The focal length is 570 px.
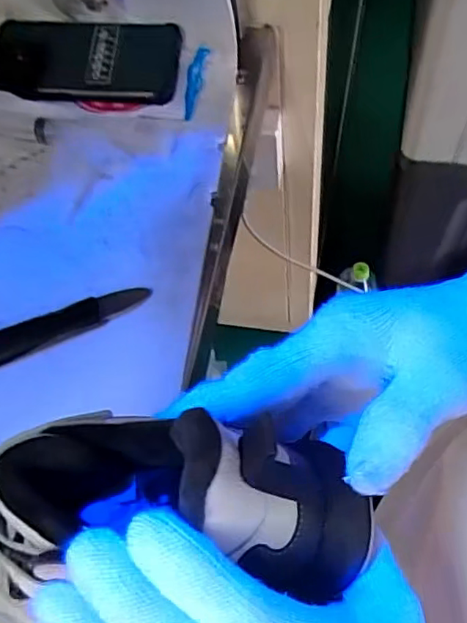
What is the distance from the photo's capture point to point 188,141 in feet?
1.731

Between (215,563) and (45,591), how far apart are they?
0.227ft

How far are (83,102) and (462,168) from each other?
1.757 feet

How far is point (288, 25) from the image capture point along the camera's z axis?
0.612m

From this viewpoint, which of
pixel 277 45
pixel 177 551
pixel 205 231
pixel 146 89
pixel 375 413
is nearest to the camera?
pixel 177 551

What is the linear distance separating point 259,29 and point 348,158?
617 mm

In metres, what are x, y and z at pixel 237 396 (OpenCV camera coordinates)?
(0.003, 0.040, 0.256)

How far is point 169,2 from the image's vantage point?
55.6 cm

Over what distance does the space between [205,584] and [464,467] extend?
0.195 meters

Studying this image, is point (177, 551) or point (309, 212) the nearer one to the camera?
point (177, 551)

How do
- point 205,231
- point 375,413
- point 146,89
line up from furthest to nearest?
point 146,89
point 205,231
point 375,413

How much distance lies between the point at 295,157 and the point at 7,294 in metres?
0.405

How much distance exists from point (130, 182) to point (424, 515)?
0.353 m

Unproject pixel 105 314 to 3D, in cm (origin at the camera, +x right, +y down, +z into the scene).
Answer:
(-9.4, 0.7, 44.4)

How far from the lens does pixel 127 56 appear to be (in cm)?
55.6

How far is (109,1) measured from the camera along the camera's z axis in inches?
22.23

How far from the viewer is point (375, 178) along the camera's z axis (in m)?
1.213

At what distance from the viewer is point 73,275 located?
1.554 ft

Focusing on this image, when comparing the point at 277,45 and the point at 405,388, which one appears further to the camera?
the point at 277,45

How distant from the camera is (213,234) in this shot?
0.489m

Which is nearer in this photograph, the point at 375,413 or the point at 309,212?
the point at 375,413

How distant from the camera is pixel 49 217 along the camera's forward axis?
1.655ft

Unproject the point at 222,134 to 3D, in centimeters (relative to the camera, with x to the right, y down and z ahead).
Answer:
(-0.6, -14.7, 53.2)
